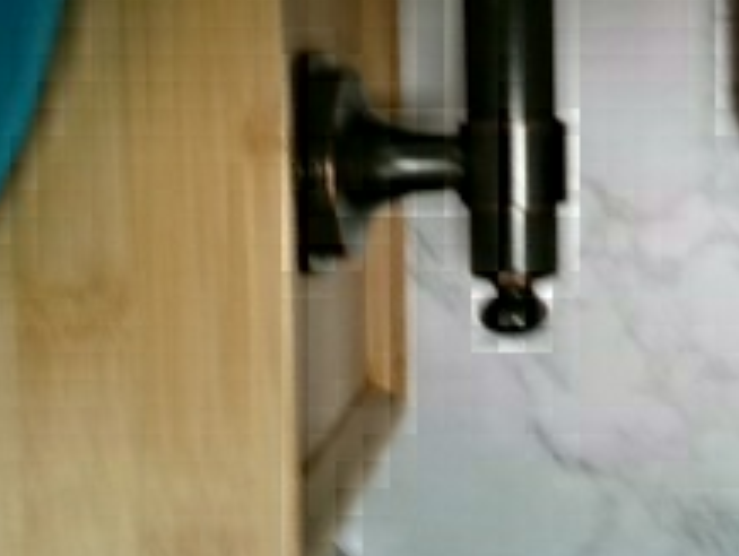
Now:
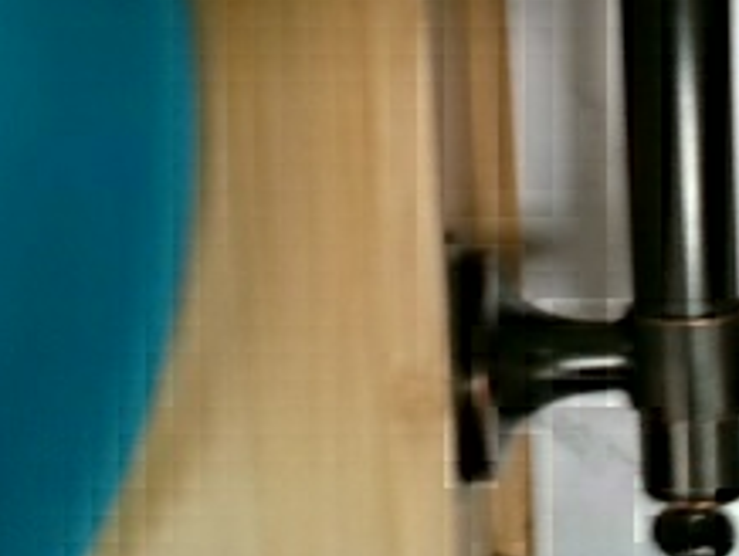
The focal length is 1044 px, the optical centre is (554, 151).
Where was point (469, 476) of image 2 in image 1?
[321, 254]
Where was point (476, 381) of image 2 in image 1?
[320, 167]
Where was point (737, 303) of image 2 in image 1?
[552, 121]
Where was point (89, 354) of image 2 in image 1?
out of view
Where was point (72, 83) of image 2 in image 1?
out of view
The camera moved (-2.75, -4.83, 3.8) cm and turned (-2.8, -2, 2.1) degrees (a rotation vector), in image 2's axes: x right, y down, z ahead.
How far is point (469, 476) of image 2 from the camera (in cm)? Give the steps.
Match in image 1: (321, 254)
Lens distortion: small
With the camera's turn undone = (321, 254) rotated by (2.8, 2, -2.1) degrees = (363, 210)
Disparity in y = 210 - 476 = -266 px
Pixels from centre = 210 - 151 = 59 px
Depth = (focal length × move down - pixels from centre × move ahead) / disparity = (1044 × (-4.83) - 59 × 3.8) / (-266) = (-5042.52 - 224.2) / (-266) = -5266.72 / (-266) = 19.8 cm
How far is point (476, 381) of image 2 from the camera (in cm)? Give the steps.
Match in image 1: (320, 167)
Lens distortion: small
With the camera's turn undone = (320, 167) rotated by (2.8, 2, -2.1) degrees = (358, 124)
Disparity in y = 124 - 381 = -257 px
Pixels from centre = 124 - 151 = -27 px
Depth = (focal length × move down - pixels from centre × move ahead) / disparity = (1044 × (-4.83) - (-27) × 3.8) / (-257) = (-5042.52 - (-102.6)) / (-257) = -4939.92 / (-257) = 19.2 cm
